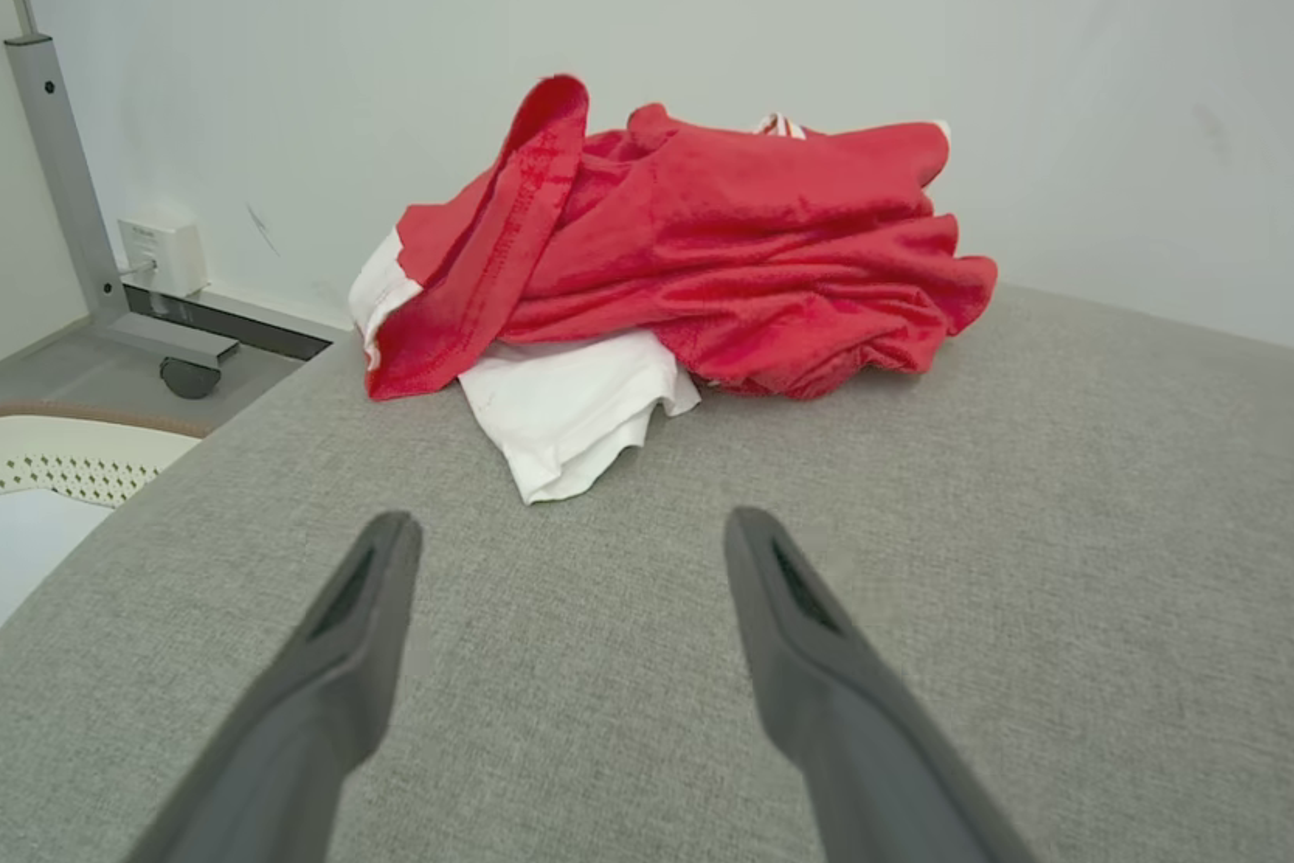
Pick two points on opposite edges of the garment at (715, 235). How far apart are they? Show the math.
True span ≈ 22.4 cm
Edges: (394, 237), (956, 235)
Apparent span = √((956 − 394)² + (237 − 235)²) = 562 px
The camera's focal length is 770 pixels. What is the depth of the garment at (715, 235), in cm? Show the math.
Depth = focal length × true span / apparent span = 770 × 22.4 / 562 = 30.7 cm
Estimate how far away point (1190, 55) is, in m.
0.50
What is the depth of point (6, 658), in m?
0.20
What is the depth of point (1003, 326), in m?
0.35
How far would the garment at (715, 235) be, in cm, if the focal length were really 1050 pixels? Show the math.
Depth = focal length × true span / apparent span = 1050 × 22.4 / 562 = 41.9 cm
